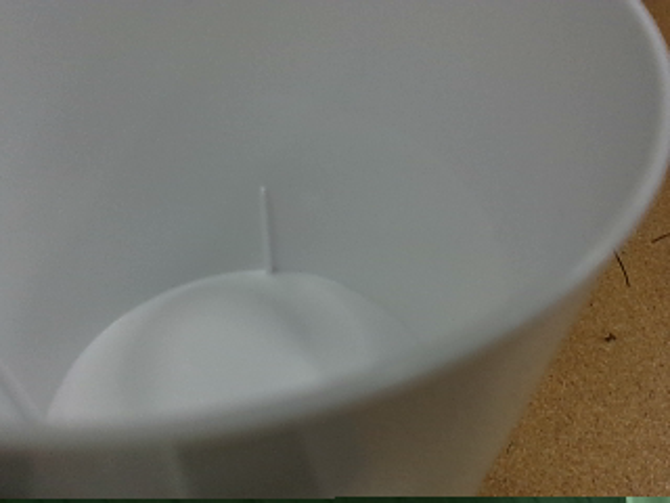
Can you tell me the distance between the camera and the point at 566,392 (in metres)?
0.369

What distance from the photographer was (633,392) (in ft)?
1.212

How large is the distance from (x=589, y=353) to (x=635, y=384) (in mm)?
30

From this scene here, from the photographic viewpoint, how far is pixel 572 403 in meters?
0.363

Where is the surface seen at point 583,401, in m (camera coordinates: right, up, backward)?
(0.134, -0.085, -0.365)

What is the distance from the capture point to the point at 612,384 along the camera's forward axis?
14.71 inches

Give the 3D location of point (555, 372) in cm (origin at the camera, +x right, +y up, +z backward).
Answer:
(12.4, -7.1, -38.0)

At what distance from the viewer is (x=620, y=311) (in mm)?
415

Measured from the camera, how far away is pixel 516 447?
0.342m

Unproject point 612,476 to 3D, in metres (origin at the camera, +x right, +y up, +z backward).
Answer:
(0.137, -0.116, -0.332)

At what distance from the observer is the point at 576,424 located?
0.354m

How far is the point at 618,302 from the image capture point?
0.420 m

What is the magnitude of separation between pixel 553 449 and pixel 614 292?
134 mm

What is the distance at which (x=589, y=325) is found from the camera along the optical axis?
0.406m

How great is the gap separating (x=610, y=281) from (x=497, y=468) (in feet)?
0.554
